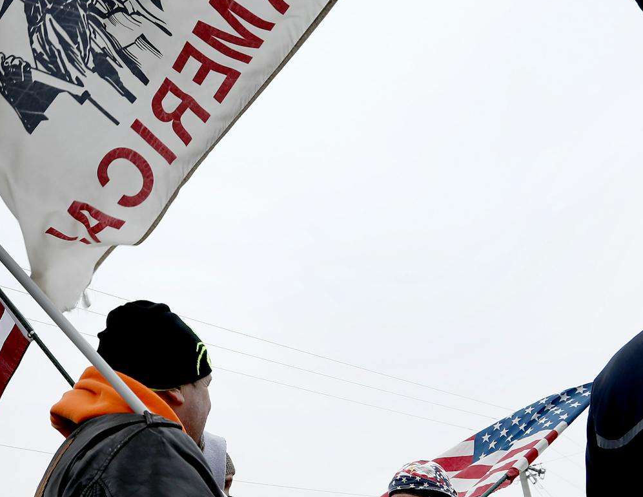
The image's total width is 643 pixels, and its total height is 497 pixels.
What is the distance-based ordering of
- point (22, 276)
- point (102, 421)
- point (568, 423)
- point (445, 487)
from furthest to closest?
point (568, 423)
point (445, 487)
point (22, 276)
point (102, 421)

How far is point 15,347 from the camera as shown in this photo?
3.00m

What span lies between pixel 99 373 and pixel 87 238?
1.41 feet

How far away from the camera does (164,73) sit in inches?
89.3

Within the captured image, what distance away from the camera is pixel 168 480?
1.66m

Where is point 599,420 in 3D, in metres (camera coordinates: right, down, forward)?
(0.55, 0.34, 1.52)

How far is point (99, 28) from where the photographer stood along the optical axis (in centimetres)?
234

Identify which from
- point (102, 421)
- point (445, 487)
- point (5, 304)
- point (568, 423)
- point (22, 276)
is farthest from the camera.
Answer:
point (568, 423)

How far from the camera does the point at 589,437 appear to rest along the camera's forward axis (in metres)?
1.57

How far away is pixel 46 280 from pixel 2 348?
0.67 meters

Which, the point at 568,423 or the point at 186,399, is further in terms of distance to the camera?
the point at 568,423

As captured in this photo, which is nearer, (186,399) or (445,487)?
(186,399)

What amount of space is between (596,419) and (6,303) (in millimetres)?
2323

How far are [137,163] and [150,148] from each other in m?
0.06

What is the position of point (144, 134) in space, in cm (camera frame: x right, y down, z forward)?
(-52, -34, 232)

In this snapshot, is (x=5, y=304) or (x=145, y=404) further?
(x=5, y=304)

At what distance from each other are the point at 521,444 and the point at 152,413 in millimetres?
6260

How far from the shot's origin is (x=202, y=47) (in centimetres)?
220

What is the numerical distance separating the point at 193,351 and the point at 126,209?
1.56 ft

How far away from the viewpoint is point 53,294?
8.15ft

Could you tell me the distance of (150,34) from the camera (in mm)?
2265

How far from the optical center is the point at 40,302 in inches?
91.2

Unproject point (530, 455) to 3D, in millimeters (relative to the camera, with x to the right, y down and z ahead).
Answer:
(1850, 1828, 6792)
